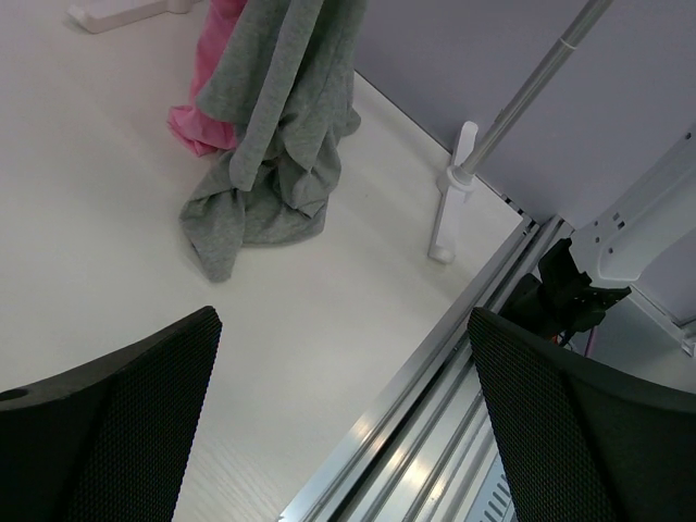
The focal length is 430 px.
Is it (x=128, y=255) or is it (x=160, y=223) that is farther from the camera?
(x=160, y=223)

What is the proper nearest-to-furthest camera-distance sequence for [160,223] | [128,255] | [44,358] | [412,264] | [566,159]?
1. [44,358]
2. [128,255]
3. [160,223]
4. [412,264]
5. [566,159]

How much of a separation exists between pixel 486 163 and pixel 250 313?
581 mm

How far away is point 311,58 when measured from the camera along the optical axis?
16.32 inches

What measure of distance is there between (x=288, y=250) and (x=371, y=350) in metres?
0.15

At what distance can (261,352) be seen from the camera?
0.40 metres

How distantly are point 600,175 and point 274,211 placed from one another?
21.86 inches

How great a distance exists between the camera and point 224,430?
35.3 centimetres

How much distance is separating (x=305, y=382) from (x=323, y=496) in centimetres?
9.9

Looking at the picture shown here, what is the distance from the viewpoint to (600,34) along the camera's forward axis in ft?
2.01

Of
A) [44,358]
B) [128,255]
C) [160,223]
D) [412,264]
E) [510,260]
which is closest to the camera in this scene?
[44,358]

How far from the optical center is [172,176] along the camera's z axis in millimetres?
479

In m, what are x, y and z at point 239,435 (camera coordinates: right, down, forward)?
(-0.092, 0.144, 0.355)

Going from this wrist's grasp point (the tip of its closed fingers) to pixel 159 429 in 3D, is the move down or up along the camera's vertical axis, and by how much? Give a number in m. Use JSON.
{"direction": "down", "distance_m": 0.020}

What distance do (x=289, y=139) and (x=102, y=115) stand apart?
22.4 cm

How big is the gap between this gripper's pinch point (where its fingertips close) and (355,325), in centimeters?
31.9

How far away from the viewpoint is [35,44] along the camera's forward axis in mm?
510

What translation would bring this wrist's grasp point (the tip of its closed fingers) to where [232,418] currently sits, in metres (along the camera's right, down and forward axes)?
(-0.098, 0.111, 0.211)

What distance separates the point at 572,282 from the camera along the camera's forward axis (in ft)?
1.46

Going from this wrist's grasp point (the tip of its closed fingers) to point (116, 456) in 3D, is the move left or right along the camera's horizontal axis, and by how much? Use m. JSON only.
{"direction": "left", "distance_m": 0.044}

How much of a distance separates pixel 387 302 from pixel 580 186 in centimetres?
46.1

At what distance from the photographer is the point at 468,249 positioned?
61.9 centimetres

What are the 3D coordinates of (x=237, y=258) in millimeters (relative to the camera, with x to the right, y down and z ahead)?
(-120, -7, 453)

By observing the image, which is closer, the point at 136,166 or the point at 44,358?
the point at 44,358

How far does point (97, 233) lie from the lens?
1.330ft

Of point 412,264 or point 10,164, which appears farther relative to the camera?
point 412,264

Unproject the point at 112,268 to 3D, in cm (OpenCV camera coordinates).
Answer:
(-22.1, 0.3, 39.2)
